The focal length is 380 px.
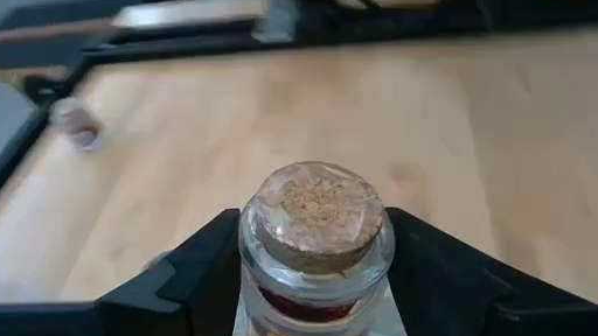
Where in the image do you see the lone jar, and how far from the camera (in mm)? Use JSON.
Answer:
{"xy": [77, 123], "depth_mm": 432}

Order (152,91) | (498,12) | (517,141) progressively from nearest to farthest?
(498,12) < (517,141) < (152,91)

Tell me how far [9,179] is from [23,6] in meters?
3.546

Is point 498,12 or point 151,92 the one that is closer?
point 498,12

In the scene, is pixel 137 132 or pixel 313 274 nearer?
pixel 313 274

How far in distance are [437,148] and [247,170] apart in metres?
0.192

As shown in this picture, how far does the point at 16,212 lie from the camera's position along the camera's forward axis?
1.337 feet

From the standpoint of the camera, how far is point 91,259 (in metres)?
0.353

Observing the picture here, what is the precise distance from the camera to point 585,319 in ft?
0.147

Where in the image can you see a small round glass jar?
(318, 256)

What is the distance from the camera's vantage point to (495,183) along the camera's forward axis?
345 mm

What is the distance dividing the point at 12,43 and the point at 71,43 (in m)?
0.605

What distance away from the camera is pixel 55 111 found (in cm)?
42.5

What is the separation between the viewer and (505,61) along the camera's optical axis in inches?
17.50

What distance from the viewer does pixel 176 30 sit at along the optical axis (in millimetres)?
577

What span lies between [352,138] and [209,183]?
6.20 inches

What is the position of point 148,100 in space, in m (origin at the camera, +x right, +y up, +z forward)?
(-0.206, 0.092, 0.503)

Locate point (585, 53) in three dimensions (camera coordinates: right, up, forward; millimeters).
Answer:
(315, 127, 435)

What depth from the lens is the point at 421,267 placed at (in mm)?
81
